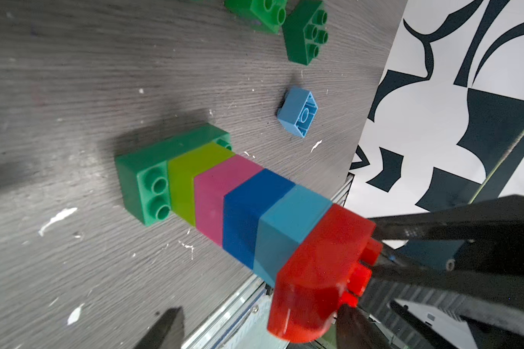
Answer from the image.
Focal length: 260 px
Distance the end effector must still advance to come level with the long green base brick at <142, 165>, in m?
0.048
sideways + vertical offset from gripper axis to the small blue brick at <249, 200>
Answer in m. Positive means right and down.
(-0.003, -0.033)
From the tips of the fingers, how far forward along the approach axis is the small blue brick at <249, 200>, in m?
0.028
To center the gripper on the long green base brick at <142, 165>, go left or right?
left
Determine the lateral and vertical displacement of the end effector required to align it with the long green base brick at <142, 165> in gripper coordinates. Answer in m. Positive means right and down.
(-0.054, -0.039)
